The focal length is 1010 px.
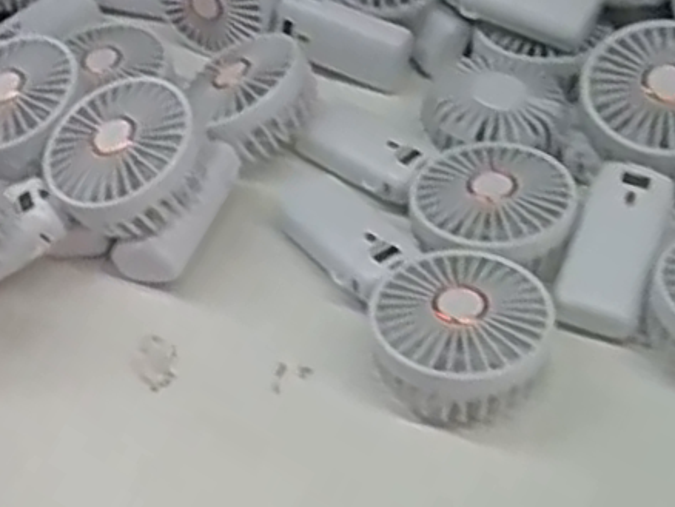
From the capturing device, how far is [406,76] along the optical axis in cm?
70.7

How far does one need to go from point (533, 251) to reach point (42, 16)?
43.3 centimetres

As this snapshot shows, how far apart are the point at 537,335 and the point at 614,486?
3.00 inches

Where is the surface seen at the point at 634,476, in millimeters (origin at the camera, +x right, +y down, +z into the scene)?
(135, 102, 476)

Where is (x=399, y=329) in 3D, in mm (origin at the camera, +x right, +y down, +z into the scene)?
(30, 36, 491)

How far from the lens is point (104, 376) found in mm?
526

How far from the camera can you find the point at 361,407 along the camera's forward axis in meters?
0.51

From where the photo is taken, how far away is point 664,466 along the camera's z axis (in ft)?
1.57

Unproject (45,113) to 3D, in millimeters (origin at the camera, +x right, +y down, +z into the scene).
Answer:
(-170, -82, 579)

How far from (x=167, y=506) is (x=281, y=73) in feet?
0.89

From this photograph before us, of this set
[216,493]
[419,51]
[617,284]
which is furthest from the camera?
[419,51]

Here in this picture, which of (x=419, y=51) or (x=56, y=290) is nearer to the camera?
(x=56, y=290)

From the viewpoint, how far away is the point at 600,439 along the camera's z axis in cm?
49.2

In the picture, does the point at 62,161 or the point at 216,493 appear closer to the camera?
the point at 216,493

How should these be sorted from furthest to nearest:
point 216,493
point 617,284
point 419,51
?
point 419,51 > point 617,284 > point 216,493

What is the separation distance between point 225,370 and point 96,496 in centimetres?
9.4

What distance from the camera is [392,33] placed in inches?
27.07

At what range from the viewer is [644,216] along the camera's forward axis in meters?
0.54

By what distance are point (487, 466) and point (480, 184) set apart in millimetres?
158

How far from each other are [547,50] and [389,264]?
21.3cm

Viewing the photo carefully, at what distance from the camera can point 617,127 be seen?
569mm

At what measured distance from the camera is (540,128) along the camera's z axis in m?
0.60
